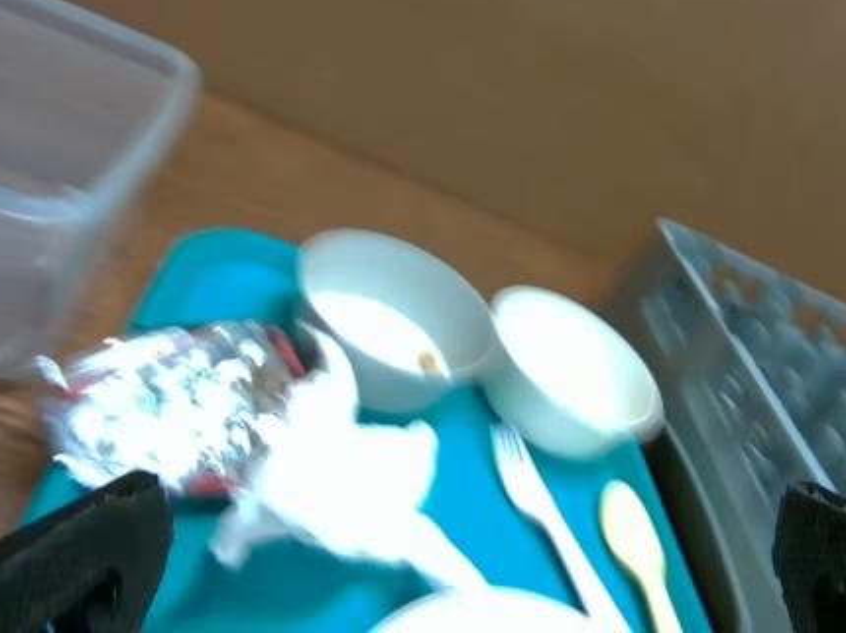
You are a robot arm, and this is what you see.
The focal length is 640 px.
On the image's horizontal axis, does the white napkin near (335, 494) fall left or right of the foil wrapper?
Answer:
right
Gripper should avoid the teal tray near (300, 592). Up or down in the image?
Answer:
up
How should the gripper move laterally to back off from the teal tray near (300, 592): to the right or to the left?
Answer:
right
Toward the white napkin near (335, 494), does the teal tray near (300, 592) need to move up or down in the image?
Answer:
up
